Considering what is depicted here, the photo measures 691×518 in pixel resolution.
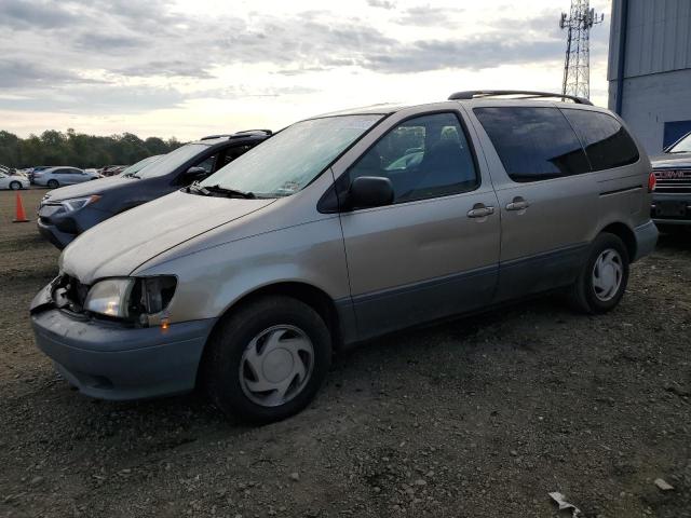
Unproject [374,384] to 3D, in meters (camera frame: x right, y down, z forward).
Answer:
(0.18, 0.78, 3.60)

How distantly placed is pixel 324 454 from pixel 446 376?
114cm

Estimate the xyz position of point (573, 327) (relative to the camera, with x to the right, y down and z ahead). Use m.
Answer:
(1.77, 0.53, 4.48)

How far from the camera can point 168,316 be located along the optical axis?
8.99 feet

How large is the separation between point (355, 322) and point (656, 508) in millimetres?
1684

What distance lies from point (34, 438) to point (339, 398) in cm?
167

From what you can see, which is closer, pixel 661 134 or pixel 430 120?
pixel 430 120

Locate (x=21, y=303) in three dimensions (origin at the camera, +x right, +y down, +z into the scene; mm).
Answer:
(-3120, 431, 5559)

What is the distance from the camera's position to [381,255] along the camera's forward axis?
332cm

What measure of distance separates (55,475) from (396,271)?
2044 mm

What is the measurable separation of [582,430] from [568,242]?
168 cm

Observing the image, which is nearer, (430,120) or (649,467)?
(649,467)

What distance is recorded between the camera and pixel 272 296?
305 centimetres

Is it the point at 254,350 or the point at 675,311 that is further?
the point at 675,311

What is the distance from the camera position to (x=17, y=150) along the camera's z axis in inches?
2869

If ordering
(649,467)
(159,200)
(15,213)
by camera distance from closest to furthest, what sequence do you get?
(649,467), (159,200), (15,213)

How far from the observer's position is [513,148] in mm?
4016

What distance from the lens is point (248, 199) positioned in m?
3.36

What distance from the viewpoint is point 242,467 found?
2760mm

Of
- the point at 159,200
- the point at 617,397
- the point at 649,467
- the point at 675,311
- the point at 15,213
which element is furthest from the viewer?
the point at 15,213

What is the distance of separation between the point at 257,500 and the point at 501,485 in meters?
1.08

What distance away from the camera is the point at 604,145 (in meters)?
4.62

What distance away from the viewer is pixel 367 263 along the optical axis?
3.28 m
